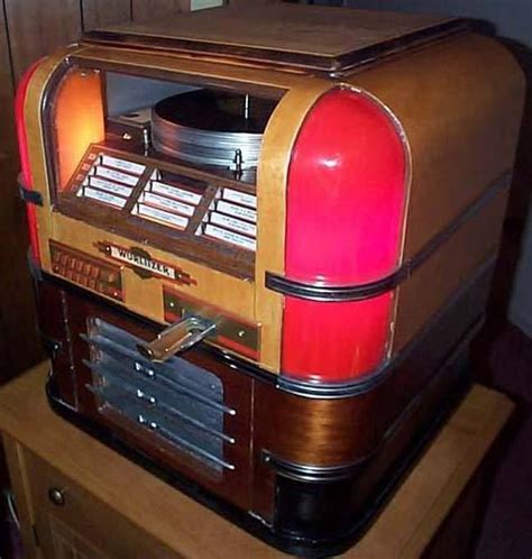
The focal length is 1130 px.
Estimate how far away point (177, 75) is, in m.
1.33
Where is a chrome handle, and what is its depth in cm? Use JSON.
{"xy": [177, 338], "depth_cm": 133.2}
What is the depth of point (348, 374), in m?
1.32
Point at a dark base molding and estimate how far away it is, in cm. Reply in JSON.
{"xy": [299, 488], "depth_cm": 139.8}
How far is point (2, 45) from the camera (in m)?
1.79
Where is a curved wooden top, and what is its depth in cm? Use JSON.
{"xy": [282, 35], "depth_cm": 139.6}
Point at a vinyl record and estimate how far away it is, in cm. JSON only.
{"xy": [211, 128], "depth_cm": 143.0}
